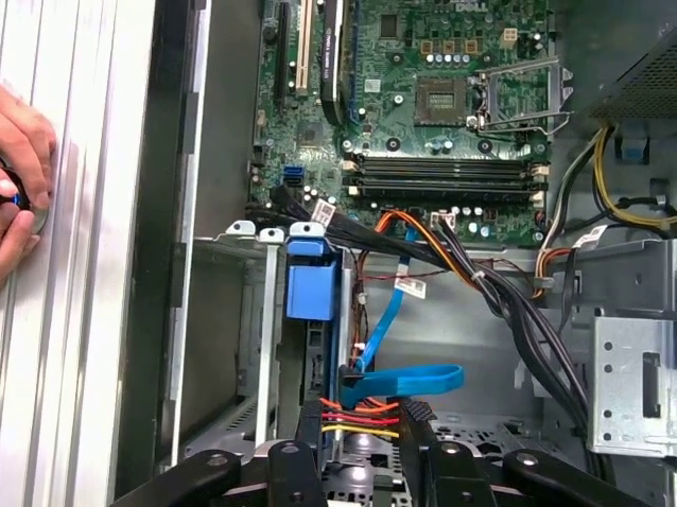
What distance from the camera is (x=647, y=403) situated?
189 millimetres

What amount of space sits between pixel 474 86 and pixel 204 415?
1.093ft

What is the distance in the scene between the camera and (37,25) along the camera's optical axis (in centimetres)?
43.0

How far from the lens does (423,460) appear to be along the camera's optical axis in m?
0.112

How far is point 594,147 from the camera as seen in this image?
332 mm

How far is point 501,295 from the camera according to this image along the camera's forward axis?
0.934 feet

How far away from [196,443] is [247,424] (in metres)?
0.043

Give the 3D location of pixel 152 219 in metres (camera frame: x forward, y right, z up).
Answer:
(0.207, -0.092, 0.017)

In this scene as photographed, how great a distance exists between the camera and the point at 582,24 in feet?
1.036

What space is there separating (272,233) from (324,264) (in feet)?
0.104

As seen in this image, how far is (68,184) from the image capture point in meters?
0.410

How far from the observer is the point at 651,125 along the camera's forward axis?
0.324 metres

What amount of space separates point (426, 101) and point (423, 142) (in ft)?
0.118

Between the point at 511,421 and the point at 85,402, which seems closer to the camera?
the point at 511,421

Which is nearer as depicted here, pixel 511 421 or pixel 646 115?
pixel 646 115

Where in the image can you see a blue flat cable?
[408,376]

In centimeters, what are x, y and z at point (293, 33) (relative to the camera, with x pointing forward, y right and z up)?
(37.4, -4.0, 19.6)

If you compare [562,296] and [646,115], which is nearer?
[562,296]
